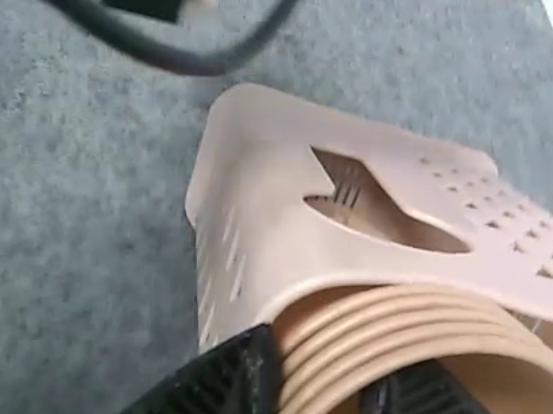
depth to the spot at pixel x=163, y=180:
296 mm
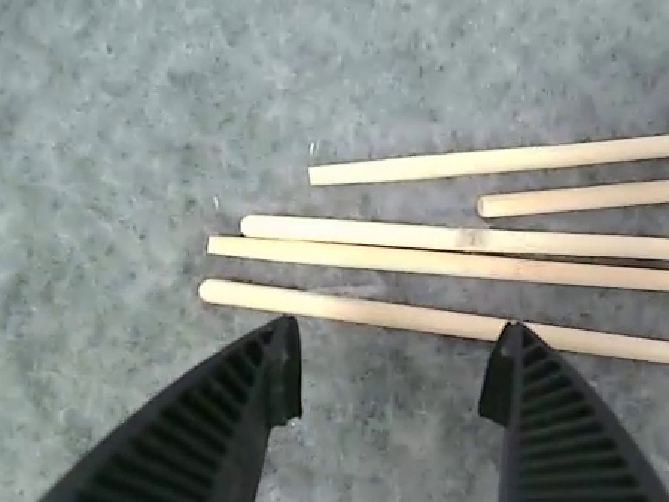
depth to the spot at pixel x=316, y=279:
176 mm
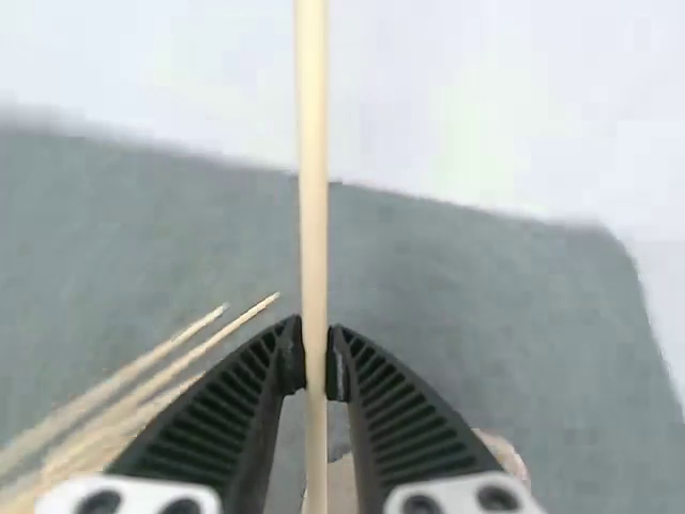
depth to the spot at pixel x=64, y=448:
315 mm
